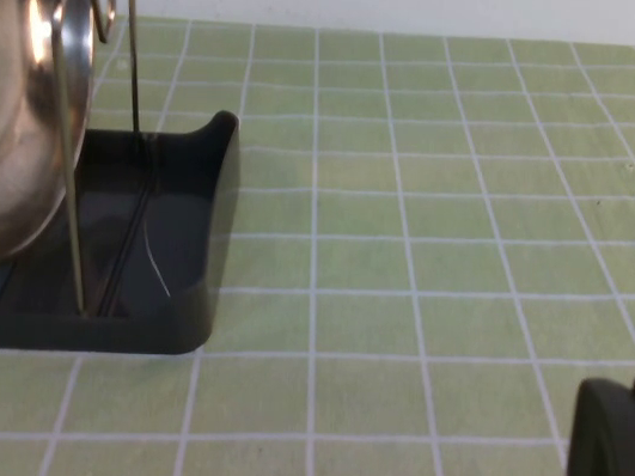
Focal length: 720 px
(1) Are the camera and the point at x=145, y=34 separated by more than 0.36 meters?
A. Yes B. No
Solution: A. Yes
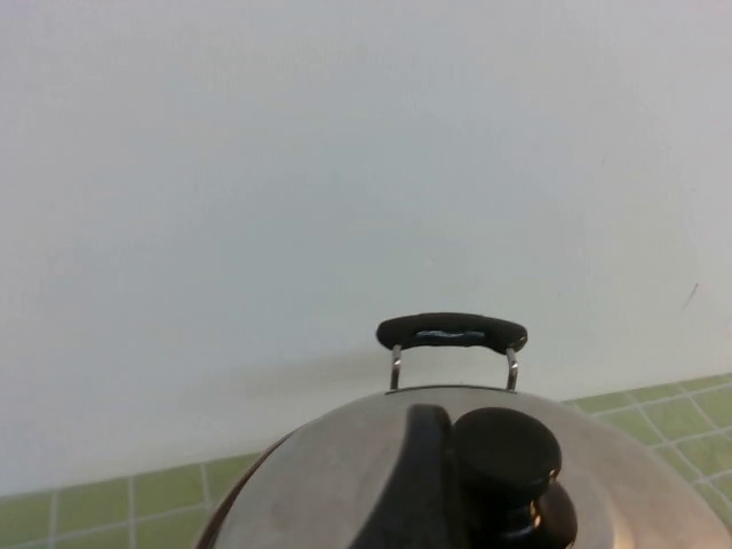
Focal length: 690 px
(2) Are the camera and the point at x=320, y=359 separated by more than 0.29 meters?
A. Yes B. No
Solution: A. Yes
